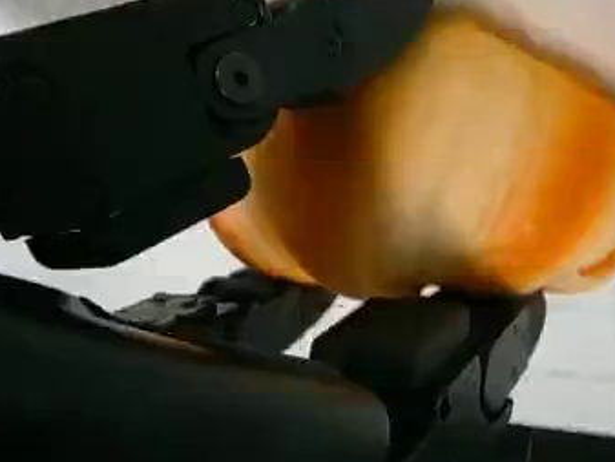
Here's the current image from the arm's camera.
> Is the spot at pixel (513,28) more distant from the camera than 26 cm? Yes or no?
No.
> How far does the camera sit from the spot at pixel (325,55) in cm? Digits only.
9.6
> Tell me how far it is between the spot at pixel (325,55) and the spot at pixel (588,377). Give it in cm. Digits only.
28.3
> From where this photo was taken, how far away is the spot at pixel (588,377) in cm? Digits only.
32.9
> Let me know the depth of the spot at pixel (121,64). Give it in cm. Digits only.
7.8
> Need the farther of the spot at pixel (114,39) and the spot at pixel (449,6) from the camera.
spot at pixel (449,6)
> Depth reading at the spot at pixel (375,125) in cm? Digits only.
11.0
